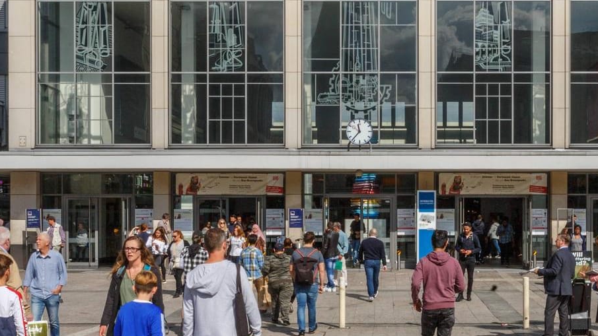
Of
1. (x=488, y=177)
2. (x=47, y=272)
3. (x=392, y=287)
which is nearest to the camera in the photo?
(x=47, y=272)

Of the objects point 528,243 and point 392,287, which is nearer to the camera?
point 392,287

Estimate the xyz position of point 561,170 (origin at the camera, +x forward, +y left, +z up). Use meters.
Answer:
(27.92, -8.15, -0.11)

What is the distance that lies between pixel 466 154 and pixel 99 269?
483 inches

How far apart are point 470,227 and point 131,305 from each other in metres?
14.9

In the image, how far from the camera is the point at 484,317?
1811 cm

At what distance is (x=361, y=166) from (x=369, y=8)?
511 cm

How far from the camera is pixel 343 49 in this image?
28983 millimetres

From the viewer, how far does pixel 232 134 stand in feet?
96.3

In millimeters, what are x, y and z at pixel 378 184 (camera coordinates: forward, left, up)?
(29219, -2553, -524)

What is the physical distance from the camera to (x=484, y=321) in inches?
689

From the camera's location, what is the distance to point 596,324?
1621 cm

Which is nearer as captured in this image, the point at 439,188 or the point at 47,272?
the point at 47,272

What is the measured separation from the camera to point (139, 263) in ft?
34.5

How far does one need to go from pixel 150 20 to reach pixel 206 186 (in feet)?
18.2

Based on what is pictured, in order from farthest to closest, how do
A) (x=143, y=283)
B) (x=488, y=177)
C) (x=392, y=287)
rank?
(x=488, y=177)
(x=392, y=287)
(x=143, y=283)

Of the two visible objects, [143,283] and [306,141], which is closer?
[143,283]

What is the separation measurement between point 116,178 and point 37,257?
16.6 metres

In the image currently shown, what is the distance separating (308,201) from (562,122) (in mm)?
8419

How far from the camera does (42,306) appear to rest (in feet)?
47.0

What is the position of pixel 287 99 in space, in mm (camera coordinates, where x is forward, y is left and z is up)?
(29033, 361, 2173)

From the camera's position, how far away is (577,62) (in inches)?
1104

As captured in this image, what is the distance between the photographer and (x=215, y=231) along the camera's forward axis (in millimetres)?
8486
